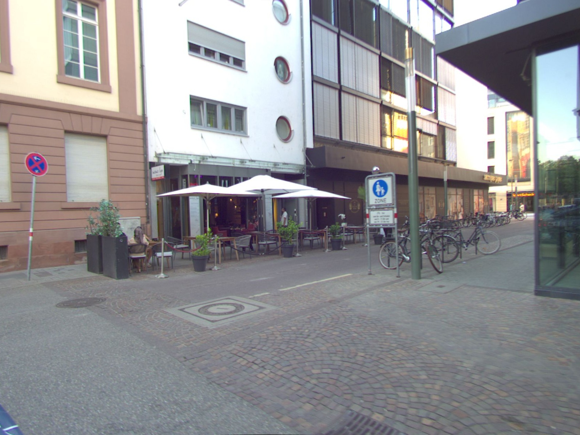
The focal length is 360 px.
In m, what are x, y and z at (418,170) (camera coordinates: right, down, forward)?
(2.52, -0.90, 7.28)

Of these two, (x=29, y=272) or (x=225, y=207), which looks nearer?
(x=29, y=272)

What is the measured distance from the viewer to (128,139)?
12.2 meters

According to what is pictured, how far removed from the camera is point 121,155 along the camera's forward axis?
470 inches

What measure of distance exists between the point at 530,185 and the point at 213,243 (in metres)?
65.0

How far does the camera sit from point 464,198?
1387 inches

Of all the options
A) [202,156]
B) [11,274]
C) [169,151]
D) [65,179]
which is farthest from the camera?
[202,156]

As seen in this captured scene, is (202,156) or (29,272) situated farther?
(202,156)

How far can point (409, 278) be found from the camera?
7337 mm

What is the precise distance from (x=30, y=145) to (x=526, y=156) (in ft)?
224

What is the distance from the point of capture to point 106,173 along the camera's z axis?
1181 centimetres

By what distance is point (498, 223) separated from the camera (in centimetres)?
2859

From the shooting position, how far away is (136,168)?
12.3 metres

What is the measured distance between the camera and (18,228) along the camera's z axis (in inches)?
387

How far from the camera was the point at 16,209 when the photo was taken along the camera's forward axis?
9.81 meters

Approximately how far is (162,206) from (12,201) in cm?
596

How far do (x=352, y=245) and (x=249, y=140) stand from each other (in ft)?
21.0

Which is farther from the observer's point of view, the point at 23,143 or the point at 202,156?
the point at 202,156

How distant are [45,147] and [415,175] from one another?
33.8 feet

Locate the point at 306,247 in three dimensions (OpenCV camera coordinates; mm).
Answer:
(701, 1241, 15561)

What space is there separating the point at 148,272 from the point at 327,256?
5.93 metres

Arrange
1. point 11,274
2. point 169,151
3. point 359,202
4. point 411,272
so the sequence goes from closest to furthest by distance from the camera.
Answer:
point 411,272
point 11,274
point 169,151
point 359,202

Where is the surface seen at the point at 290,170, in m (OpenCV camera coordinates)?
(0.03, -2.26, 18.07)
